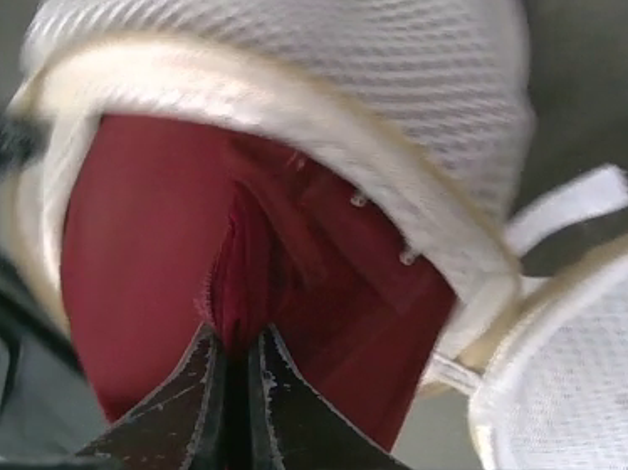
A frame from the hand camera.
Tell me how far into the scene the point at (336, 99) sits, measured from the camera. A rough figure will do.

153 mm

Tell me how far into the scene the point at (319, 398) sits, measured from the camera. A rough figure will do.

99 mm

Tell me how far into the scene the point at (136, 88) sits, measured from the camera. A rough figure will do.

169 mm

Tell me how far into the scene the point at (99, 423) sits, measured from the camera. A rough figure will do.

375 mm

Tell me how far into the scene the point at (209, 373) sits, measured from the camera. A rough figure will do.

107 mm

